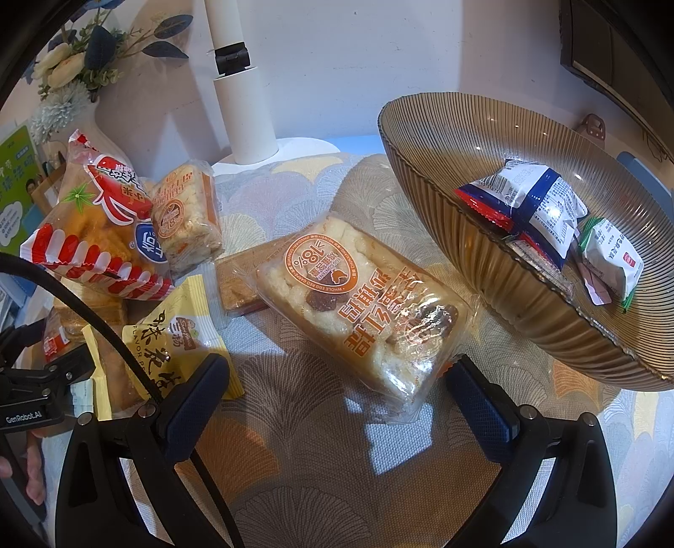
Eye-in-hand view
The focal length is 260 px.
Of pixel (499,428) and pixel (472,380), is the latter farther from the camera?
Yep
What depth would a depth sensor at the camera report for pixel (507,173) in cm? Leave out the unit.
13.7
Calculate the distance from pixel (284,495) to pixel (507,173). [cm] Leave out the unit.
22.2
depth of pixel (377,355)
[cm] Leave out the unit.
8.5
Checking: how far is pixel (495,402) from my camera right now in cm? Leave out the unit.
6.7
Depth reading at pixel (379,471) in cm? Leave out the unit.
8.3
